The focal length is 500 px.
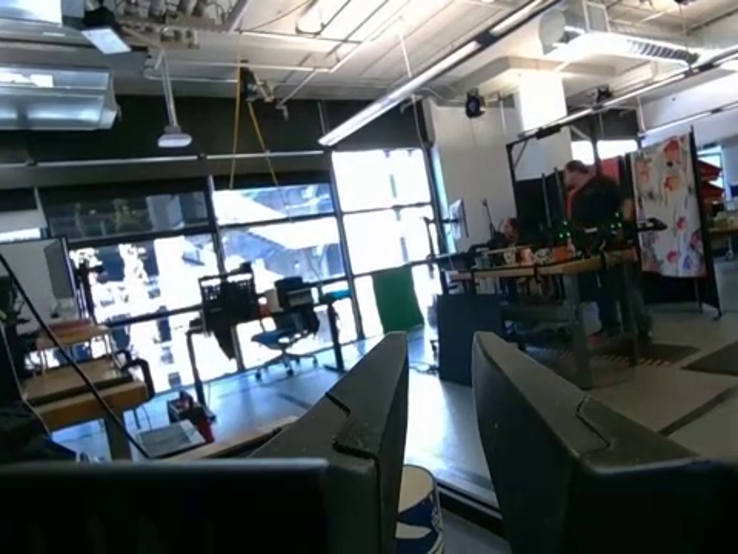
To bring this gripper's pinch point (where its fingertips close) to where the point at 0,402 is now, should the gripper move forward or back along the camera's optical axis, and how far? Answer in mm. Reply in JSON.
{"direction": "forward", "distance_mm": 491}

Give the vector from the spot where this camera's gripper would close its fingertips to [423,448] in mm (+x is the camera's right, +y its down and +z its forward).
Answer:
(209, 683, 1940)

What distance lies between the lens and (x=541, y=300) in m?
3.051

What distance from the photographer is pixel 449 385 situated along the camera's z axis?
9.314ft

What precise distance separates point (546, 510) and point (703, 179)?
3.004m

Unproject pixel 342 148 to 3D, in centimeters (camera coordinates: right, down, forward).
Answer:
(-22.2, -110.2, 434.6)

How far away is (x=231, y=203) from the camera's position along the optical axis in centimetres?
396.0

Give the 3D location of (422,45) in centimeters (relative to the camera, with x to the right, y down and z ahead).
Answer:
(37.4, -161.3, 347.8)

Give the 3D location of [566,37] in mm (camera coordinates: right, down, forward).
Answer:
(1240, -1499, 3057)

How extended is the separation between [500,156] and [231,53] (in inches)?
92.78

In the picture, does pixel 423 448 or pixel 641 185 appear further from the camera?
pixel 641 185

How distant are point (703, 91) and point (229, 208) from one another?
402.3 centimetres

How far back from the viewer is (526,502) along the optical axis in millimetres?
73

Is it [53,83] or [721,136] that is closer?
[53,83]

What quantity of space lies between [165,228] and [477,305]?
87.85 inches

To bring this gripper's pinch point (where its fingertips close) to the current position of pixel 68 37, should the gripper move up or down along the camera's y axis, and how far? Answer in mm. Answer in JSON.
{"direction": "up", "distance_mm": 1205}

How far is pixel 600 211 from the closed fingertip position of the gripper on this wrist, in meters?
2.946

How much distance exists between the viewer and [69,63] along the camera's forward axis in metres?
2.563

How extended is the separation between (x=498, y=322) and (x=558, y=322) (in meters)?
0.332

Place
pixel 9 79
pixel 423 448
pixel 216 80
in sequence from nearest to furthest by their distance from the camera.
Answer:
pixel 423 448 → pixel 9 79 → pixel 216 80

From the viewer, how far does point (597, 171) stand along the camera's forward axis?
112.32 inches

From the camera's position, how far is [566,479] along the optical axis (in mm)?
62

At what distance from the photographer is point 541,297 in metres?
3.079

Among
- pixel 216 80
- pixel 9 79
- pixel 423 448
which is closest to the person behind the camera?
pixel 423 448

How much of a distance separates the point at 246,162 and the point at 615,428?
414.5 cm

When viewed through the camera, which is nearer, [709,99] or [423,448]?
[423,448]

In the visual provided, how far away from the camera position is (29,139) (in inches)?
128.50
